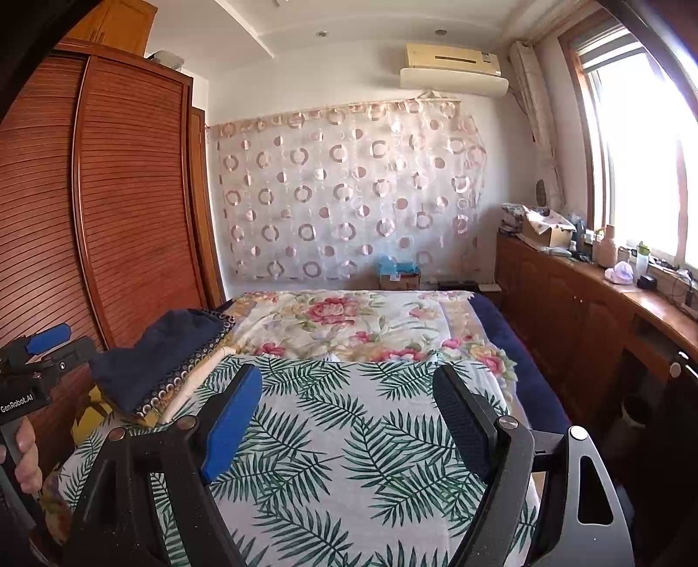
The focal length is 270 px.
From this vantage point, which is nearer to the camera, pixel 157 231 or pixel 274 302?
pixel 157 231

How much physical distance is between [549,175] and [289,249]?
2.186m

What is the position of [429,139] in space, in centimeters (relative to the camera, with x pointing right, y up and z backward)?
(62.1, 119.5, -172.6)

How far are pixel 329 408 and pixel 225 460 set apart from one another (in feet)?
1.055

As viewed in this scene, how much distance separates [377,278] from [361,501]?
6.493 feet

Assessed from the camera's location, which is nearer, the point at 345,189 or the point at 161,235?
the point at 161,235

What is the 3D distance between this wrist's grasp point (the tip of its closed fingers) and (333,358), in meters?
0.763

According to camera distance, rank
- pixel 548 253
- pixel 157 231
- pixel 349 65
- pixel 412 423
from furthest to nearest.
pixel 349 65 → pixel 548 253 → pixel 157 231 → pixel 412 423

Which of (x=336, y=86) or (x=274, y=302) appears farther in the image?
(x=336, y=86)

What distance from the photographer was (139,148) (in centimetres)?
75.8

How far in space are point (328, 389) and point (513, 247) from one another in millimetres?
1847

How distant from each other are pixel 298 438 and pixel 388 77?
232.2cm

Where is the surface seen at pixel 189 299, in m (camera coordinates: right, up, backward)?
(-0.820, -0.014, -1.224)

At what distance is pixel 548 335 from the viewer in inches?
48.87

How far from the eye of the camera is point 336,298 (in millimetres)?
1452

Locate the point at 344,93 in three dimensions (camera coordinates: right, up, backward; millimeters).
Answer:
(-22, 1591, -1674)

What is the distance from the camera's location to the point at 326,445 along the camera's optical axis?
1.012 ft

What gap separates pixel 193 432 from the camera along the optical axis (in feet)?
0.224

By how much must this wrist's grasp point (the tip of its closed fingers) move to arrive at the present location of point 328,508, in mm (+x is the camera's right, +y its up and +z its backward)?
(-22, -191, -94)

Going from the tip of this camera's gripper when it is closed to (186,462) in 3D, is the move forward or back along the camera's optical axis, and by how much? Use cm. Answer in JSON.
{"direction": "back", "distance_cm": 7.4}

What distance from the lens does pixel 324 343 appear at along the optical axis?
1.029 m

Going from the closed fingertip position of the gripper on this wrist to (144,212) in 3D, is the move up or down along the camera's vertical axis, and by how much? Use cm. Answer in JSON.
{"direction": "up", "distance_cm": 39.9}

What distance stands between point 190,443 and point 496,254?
7.672 feet

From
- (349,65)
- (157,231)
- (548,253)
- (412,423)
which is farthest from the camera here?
(349,65)

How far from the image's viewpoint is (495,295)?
193.3cm

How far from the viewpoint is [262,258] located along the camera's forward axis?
2244 mm

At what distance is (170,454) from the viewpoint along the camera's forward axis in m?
0.057
